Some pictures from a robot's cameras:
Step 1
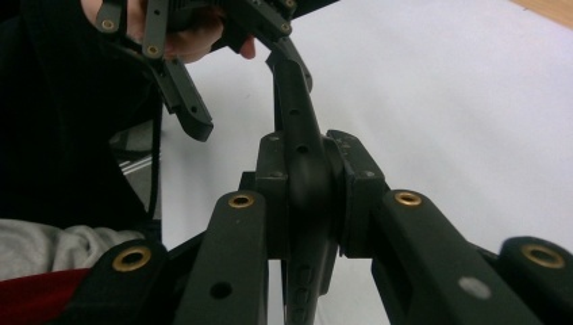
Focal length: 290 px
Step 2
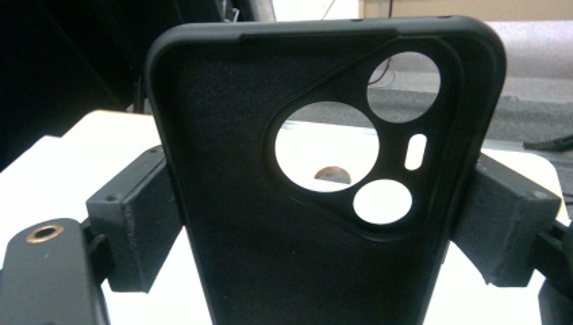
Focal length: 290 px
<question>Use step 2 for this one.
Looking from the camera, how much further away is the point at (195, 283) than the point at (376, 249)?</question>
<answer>about 22.4 centimetres</answer>
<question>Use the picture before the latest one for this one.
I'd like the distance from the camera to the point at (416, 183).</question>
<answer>about 26.2 centimetres</answer>
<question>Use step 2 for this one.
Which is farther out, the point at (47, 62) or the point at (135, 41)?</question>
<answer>the point at (135, 41)</answer>
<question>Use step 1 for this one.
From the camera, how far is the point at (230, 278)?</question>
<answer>about 5.1 centimetres</answer>
